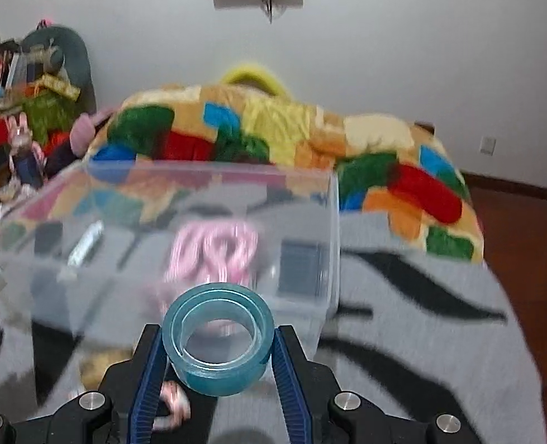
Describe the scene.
A teal ring is at the front, between two teal gripper fingers. Behind it, a clear plastic box holding a few items, including something pink with loops, sits on grey fabric with dark stripes. A colourful patchwork fabric and a pale wall are in the background.
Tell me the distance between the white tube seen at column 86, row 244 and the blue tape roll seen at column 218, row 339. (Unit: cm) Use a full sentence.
The segment joining the white tube seen at column 86, row 244 and the blue tape roll seen at column 218, row 339 has a length of 23.3 centimeters.
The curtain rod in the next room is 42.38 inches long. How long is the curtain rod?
The curtain rod is 42.38 inches long.
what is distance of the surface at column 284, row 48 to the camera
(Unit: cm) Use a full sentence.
The estimated depth of the surface at column 284, row 48 from the camera is 152.7 centimeters.
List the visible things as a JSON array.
["teal ring", "teal gripper fingers", "clear plastic box", "pink looped object", "white object", "dark grey object", "colourful patchwork fabric", "grey striped fabric", "wall"]
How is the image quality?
The photo is evenly lit but rather soft and slightly blurry.
